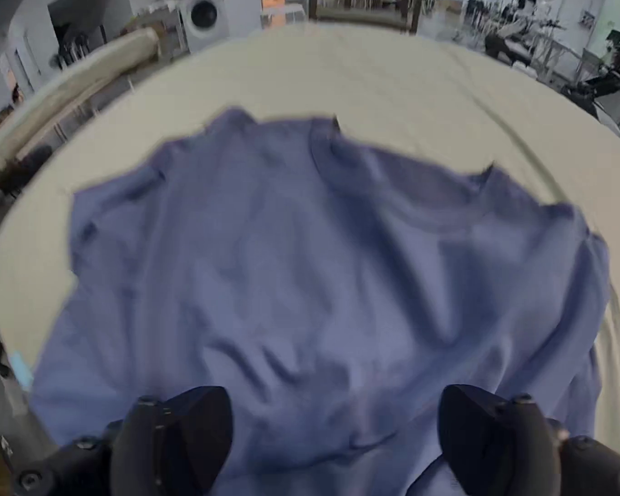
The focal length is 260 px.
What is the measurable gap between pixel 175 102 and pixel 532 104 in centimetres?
72.3

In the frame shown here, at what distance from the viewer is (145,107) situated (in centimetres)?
38.6

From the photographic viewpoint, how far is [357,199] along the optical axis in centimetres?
21.5

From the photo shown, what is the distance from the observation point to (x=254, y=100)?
1.091 feet

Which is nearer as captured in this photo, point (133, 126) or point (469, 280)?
point (469, 280)

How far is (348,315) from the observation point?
6.85 inches

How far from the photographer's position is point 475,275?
7.05 inches

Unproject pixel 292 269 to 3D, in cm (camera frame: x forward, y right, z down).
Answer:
(19.5, -1.4, 1.6)

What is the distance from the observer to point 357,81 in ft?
1.17

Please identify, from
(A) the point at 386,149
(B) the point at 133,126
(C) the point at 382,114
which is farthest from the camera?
(B) the point at 133,126

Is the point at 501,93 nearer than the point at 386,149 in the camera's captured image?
No

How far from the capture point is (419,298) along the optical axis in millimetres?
175

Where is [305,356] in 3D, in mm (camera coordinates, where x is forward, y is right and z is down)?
(162, -4, 72)

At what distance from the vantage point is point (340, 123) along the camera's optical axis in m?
0.28

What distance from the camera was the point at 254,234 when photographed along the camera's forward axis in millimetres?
211

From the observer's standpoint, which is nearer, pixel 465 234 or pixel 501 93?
pixel 465 234

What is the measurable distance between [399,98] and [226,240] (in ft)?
1.00

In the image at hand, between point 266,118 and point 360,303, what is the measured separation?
25.3cm

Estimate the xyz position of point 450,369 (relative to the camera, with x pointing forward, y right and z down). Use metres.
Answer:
(0.145, 0.095, 0.083)

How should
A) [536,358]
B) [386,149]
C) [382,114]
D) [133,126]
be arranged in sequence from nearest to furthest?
[536,358] < [386,149] < [382,114] < [133,126]

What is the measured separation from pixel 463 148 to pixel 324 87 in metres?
0.22
